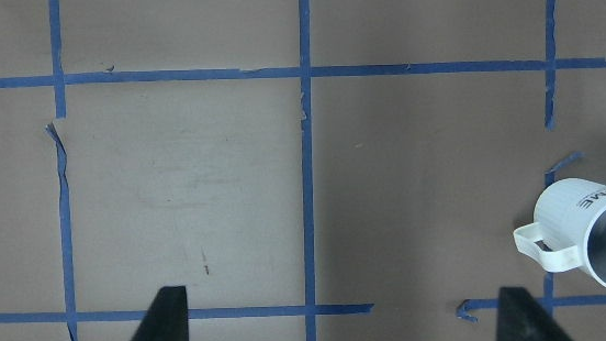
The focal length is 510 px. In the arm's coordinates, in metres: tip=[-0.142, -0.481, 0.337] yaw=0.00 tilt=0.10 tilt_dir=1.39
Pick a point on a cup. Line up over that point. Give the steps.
Cup: at (590, 224)
Going straight down, the gripper lands at: (309, 169)
Gap right in the picture ≈ 0.225 m
Gap up in the picture ≈ -0.039 m
Picture right, in the arm's axes = (cos(yaw), sin(yaw)) = (cos(0.00), sin(0.00)) = (1.000, 0.000)
Picture up, in the arm's axes = (-sin(yaw), cos(yaw)) = (0.000, 1.000)
Move = gap right * picture right + gap up * picture up = 0.225 * (1.000, 0.000) + (-0.039) * (0.000, 1.000) = (0.225, -0.039) m
Goal = tip + move = (-0.142, -0.481) + (0.225, -0.039) = (0.083, -0.520) m
Length of the move = sqrt(0.225^2 + (-0.039)^2) = 0.228 m
Lined up before the move (within 0.02 m)? 0.228 >= 0.02, so no
